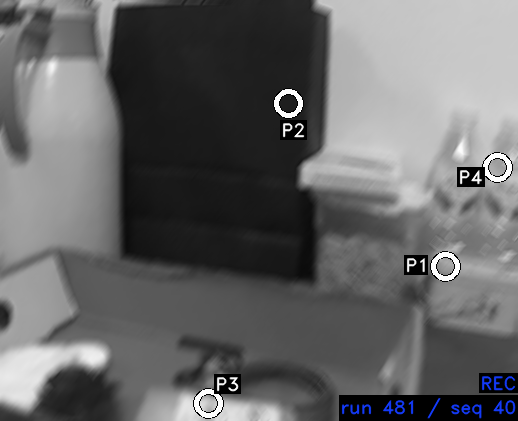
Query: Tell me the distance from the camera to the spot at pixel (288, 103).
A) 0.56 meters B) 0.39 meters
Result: A) 0.56 meters
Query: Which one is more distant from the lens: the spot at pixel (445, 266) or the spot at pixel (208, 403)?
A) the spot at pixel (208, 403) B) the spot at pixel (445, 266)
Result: B) the spot at pixel (445, 266)
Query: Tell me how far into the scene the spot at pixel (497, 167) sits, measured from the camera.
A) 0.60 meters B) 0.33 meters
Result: A) 0.60 meters
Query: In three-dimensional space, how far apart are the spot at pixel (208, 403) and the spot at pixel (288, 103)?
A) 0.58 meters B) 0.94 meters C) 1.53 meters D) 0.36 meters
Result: D) 0.36 meters
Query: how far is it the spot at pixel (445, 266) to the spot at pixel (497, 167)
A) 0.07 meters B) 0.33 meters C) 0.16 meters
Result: C) 0.16 meters
